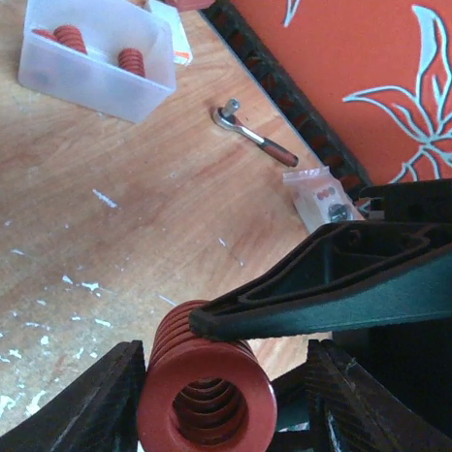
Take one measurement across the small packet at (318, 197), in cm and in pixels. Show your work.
Actual size ≈ 7.7 cm
Edge pixels: (296, 209), (342, 186)
Size in pixels = √((342 − 296)² + (209 − 186)²) = 51 px
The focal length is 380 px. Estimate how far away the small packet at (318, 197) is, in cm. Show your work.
Depth = focal length × actual size / size in pixels = 380 × 7.7 / 51 = 57.4 cm
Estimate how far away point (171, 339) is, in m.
0.093
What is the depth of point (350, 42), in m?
0.618
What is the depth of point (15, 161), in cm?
33.1
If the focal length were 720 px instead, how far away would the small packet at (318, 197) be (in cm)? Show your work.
Depth = focal length × actual size / size in pixels = 720 × 7.7 / 51 = 108.7 cm
